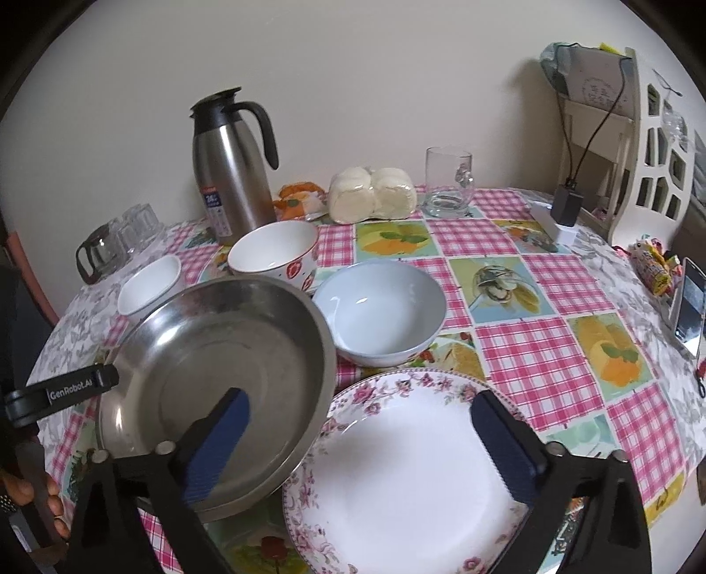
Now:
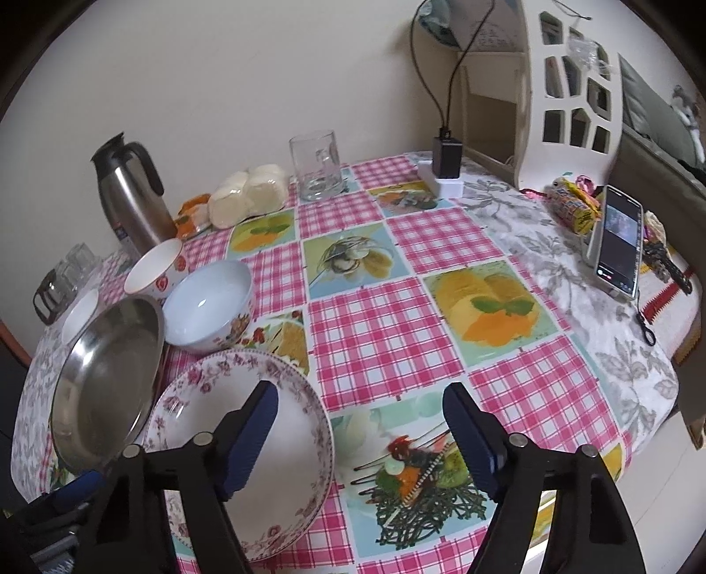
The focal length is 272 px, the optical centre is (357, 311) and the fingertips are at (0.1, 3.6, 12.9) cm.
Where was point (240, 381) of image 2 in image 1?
[419, 404]
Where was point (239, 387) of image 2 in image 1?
[417, 411]
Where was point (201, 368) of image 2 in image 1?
[375, 386]
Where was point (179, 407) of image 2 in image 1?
[333, 430]
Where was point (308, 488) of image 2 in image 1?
[508, 513]
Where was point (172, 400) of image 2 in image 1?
[327, 422]
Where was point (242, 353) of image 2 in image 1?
[434, 374]
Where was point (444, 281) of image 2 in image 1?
[581, 325]
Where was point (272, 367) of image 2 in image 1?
[468, 391]
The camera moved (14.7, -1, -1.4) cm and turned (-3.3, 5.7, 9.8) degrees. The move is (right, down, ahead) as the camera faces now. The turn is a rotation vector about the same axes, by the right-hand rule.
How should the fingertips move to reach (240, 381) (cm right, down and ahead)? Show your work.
Match in image 1: (419, 404)
Lens distortion: too large to triangulate
Depth ~ 22.4 cm
Right of the camera ~ -10.6 cm
Down from the camera ~ 6.4 cm
Offset = (right, down, depth) - fingertips = (-10.6, 6.4, 22.4) - (0.1, 3.6, 12.9) = (-10.7, 2.8, 9.5) cm
Between the fingers? no
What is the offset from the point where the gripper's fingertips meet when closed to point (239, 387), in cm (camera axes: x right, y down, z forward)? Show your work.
Match in image 1: (417, 411)
Lens distortion: too large to triangulate
Depth ~ 22.2 cm
Right of the camera ~ -10.6 cm
Down from the camera ~ 6.9 cm
Offset = (right, down, depth) - fingertips = (-10.6, 6.9, 22.2) - (0.1, 3.6, 12.9) = (-10.7, 3.3, 9.3) cm
Between the fingers? no
